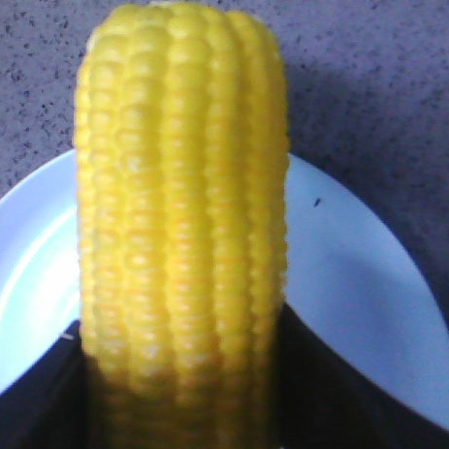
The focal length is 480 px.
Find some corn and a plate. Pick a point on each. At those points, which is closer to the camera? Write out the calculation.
Corn: pixel (180, 136), depth ≈ 9.1 cm
Plate: pixel (357, 288), depth ≈ 16.7 cm
Compare the depths: 9.1 < 16.7
Answer: corn
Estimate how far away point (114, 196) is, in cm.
9.4
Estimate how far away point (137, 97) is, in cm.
9.1
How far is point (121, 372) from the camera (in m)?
0.09
